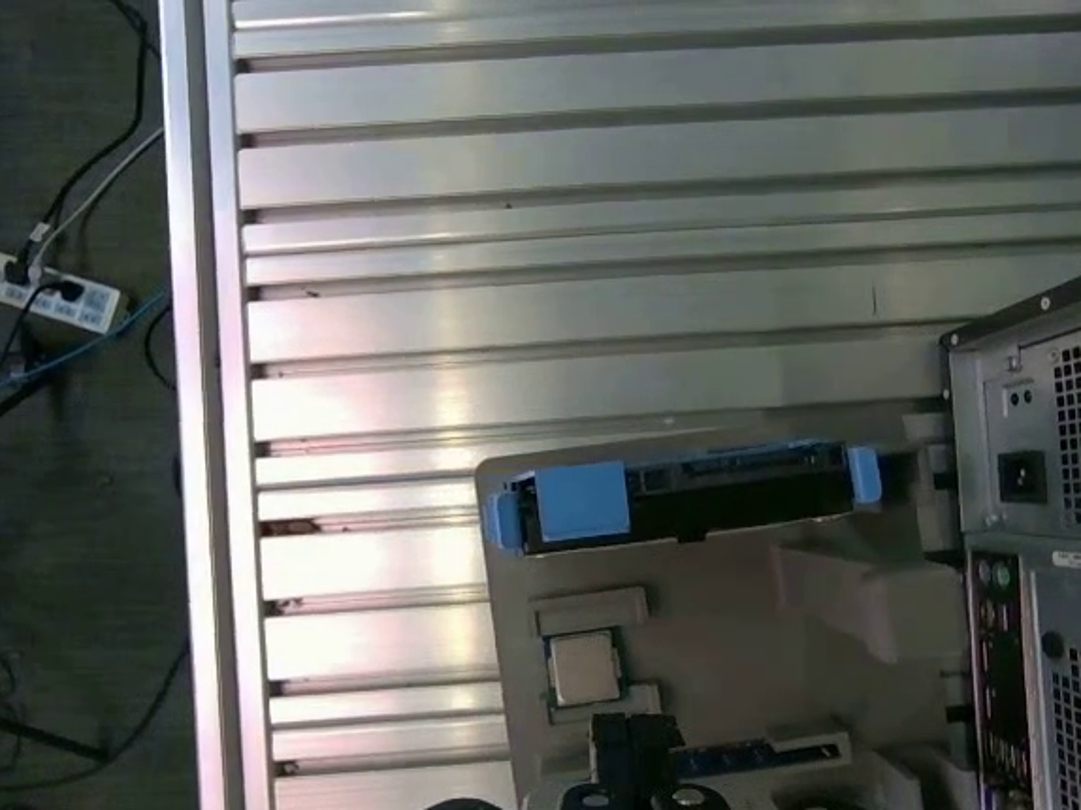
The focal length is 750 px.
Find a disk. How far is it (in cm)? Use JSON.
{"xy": [680, 494], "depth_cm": 22.4}
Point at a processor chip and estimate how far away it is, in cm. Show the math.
Position in the image: (582, 664)
Edge pixels: (549, 674), (618, 665)
Span in pixels = sqrt((618 - 549)^2 + (674 - 665)^2) = 70 px
Physical span ≈ 3.3 cm
Depth = focal length * physical span / span in pixels = 750 * 3.3 / 70 = 35.4 cm
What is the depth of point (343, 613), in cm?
37.4
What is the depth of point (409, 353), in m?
0.381
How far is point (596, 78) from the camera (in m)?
0.388
